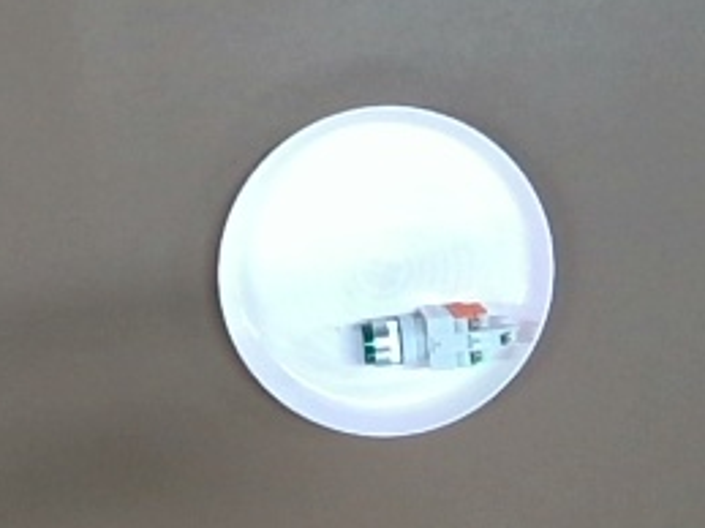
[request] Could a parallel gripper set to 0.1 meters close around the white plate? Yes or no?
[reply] no
